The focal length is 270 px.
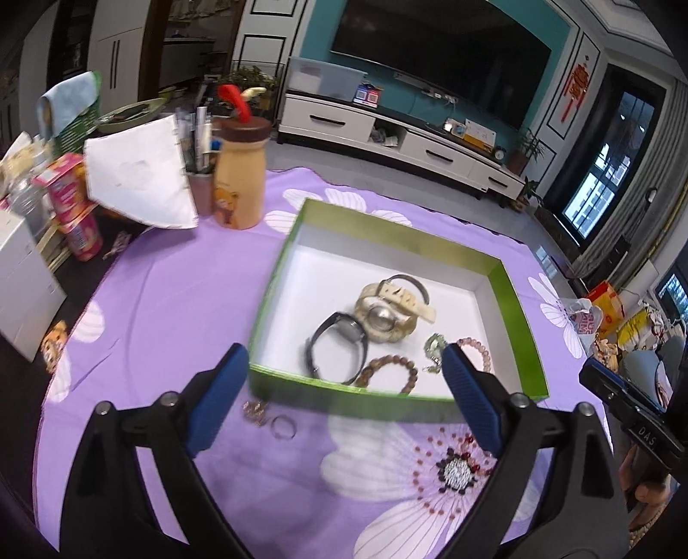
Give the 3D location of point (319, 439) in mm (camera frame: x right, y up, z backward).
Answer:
(-20, -137, -187)

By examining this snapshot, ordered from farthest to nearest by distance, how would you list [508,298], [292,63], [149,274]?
[292,63], [508,298], [149,274]

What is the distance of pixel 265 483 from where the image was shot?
0.15 m

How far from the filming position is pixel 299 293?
0.29 metres

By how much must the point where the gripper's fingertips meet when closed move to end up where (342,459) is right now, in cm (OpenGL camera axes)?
(-0.1, -11.9, -4.8)

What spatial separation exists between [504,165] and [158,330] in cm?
259.1

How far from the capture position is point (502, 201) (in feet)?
6.73

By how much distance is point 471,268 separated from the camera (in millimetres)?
336

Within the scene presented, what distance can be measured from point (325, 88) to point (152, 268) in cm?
163.7

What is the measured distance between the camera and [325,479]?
16.2cm

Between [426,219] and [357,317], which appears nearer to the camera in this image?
[357,317]

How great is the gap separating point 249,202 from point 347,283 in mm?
159

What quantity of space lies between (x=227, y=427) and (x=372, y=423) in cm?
12.4

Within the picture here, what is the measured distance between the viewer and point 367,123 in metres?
1.54

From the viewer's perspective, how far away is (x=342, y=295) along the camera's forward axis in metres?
0.30

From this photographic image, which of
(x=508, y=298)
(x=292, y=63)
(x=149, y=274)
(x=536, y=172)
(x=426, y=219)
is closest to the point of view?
(x=149, y=274)

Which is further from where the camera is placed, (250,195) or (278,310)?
(250,195)

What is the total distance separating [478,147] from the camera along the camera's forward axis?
70.52 inches

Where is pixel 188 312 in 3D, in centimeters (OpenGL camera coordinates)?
(-15.5, -4.0, -22.9)

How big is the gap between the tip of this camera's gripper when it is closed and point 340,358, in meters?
0.12

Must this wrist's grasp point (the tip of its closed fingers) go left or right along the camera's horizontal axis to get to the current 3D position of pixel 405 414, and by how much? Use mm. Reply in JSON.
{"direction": "right", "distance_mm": 51}

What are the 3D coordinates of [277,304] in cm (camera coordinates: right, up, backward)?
(-6.7, -3.2, -26.1)

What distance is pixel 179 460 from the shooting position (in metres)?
0.04

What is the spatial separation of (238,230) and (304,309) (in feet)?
0.48

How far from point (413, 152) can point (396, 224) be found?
5.435 feet

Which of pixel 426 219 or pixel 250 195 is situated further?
pixel 426 219

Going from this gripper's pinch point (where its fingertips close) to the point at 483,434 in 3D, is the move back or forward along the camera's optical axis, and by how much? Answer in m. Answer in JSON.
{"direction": "back", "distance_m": 0.065}
